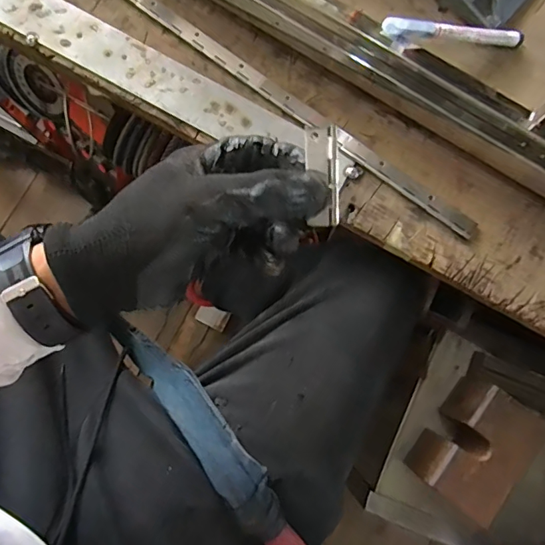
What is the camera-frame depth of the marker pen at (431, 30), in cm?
40.9
